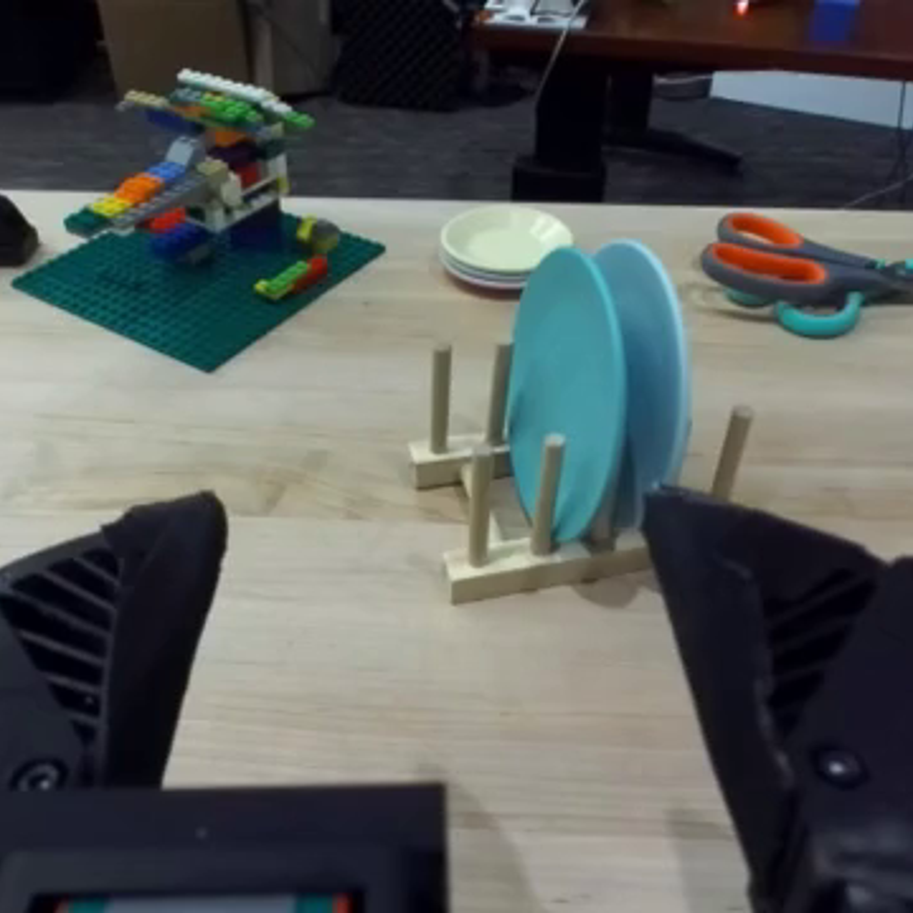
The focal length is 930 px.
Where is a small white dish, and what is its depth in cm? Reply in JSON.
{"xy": [500, 239], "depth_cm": 56.7}
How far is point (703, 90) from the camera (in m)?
3.004
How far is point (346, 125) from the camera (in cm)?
301.0
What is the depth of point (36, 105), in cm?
314.4
